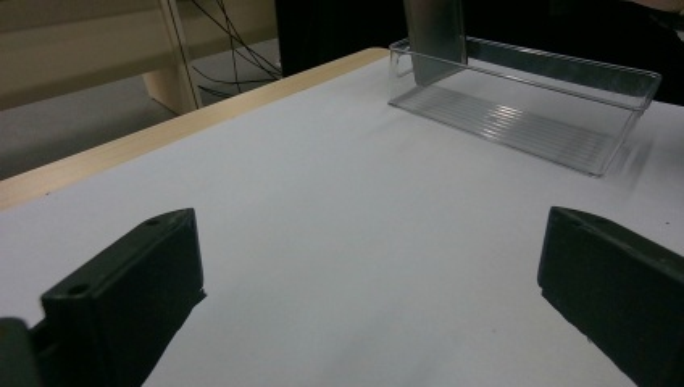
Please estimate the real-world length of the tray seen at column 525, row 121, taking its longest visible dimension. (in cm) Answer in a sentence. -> The actual length of the tray seen at column 525, row 121 is close to 25.2 cm.
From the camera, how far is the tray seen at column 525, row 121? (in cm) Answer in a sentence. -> Relative to the camera, the tray seen at column 525, row 121 sits at a depth of 39.4 cm.
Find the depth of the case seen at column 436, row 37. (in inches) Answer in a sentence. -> Seen from the camera, the case seen at column 436, row 37 lies at a depth of 16.9 in.
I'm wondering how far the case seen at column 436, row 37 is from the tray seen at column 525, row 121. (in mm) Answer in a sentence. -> distance from the tray seen at column 525, row 121 to the case seen at column 436, row 37 is roughly 148 mm
